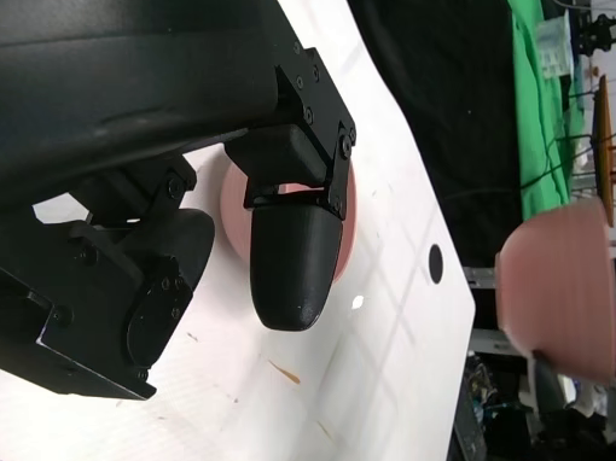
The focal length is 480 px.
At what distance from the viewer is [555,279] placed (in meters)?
0.280

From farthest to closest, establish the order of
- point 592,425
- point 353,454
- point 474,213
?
point 474,213 → point 353,454 → point 592,425

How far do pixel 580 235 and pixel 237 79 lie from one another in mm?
260

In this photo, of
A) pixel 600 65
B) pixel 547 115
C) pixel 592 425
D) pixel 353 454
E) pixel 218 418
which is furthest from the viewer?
pixel 600 65

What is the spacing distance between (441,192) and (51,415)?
0.967 metres

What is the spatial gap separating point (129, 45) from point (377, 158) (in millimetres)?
517

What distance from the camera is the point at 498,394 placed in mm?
1941

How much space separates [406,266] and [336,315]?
0.599 ft

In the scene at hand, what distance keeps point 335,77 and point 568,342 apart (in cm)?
34.2

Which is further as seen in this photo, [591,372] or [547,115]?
[547,115]

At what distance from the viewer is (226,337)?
1.114 ft

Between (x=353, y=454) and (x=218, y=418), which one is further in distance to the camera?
(x=353, y=454)

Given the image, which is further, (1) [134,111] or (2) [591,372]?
(2) [591,372]

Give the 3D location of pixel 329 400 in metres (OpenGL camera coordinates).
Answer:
(0.019, -0.158, -0.444)

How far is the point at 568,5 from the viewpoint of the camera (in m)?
1.069

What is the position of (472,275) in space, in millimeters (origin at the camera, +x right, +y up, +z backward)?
(412, -114, -1216)

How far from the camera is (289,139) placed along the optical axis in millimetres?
112

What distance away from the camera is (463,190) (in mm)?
1059

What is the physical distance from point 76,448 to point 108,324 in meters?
0.196

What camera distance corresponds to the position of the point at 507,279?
30.7cm

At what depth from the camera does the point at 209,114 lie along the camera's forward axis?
0.256 feet

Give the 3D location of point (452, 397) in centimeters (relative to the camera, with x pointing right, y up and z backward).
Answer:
(21.8, -25.4, -72.9)

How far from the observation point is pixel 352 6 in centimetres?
86.7
